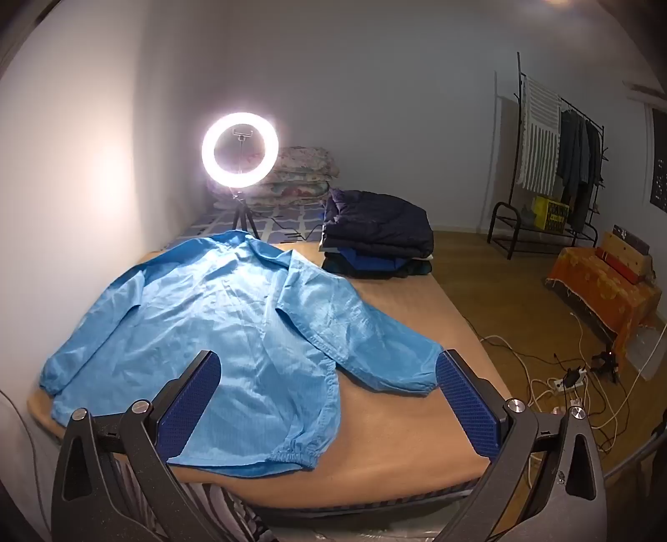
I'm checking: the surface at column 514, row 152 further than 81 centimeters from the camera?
Yes.

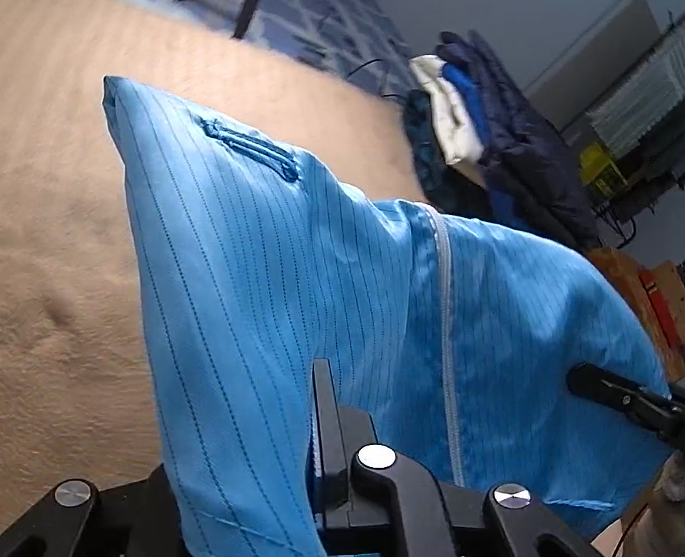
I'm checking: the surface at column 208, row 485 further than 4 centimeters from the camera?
Yes.

